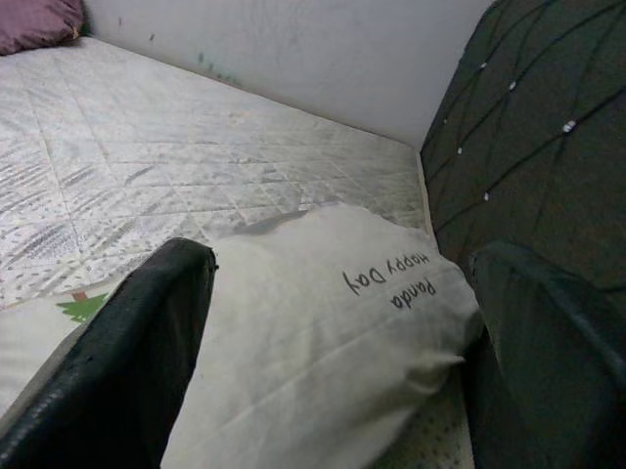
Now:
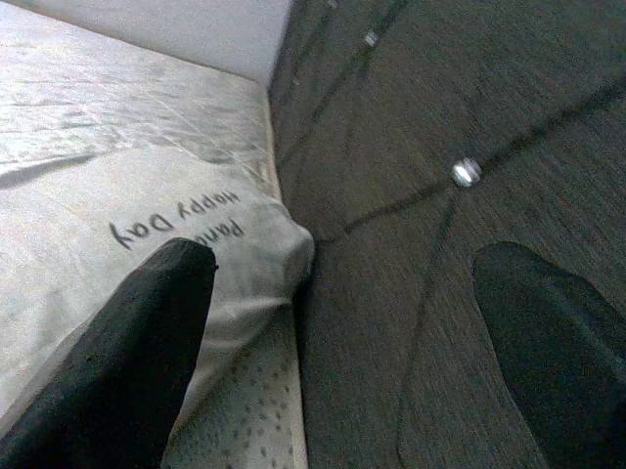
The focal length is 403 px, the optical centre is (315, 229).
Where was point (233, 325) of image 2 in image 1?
[428, 375]
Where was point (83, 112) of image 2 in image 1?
[276, 170]
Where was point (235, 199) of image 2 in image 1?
[426, 261]
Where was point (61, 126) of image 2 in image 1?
[261, 181]
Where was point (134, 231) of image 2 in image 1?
[360, 280]
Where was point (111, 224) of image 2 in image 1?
[343, 272]
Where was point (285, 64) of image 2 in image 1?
[444, 134]
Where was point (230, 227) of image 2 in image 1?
[426, 285]
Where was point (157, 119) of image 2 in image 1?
[331, 178]
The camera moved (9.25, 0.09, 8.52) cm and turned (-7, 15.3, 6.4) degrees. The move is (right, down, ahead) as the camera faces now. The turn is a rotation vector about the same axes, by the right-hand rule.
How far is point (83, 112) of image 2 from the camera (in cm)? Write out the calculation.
Match in image 1: (276, 170)
Lens distortion: small
Corrected for the turn = (276, 170) rotated by (7, -15.3, -6.4) degrees = (149, 124)
Shift in x = 149 - 83 = 66 px
Pixels from centre = 149 - 315 = -166 px
Depth = (focal length * move right - pixels from centre * move ahead) / shift = (403 * 9.25 - (-166) * 8.52) / 66 = (3727.75 - (-1414.32)) / 66 = 5142.07 / 66 = 77.9 cm
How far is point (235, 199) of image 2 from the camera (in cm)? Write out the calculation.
Match in image 1: (426, 261)
Lens distortion: small
Corrected for the turn = (426, 261) rotated by (7, -15.3, -6.4) degrees = (316, 205)
Shift in x = 316 - 235 = 81 px
Pixels from centre = 316 - 315 = 1 px
Depth = (focal length * move right - pixels from centre * move ahead) / shift = (403 * 9.25 - 1 * 8.52) / 81 = (3727.75 - 8.52) / 81 = 3719.23 / 81 = 45.9 cm
